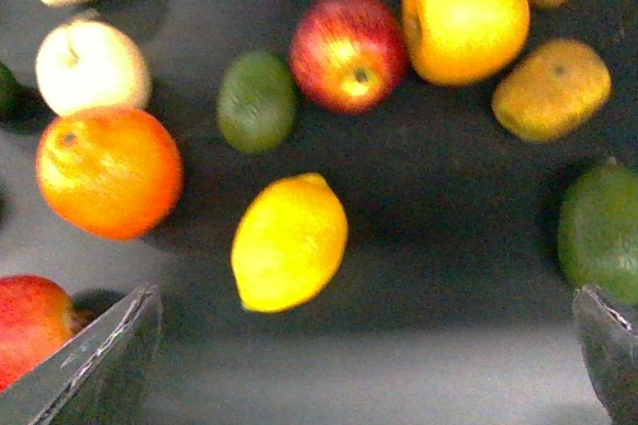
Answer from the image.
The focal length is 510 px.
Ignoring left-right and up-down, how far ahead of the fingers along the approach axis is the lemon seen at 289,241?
168 mm more.
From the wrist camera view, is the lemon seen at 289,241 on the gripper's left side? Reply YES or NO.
YES
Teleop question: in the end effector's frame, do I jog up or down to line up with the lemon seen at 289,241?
The gripper should go down.
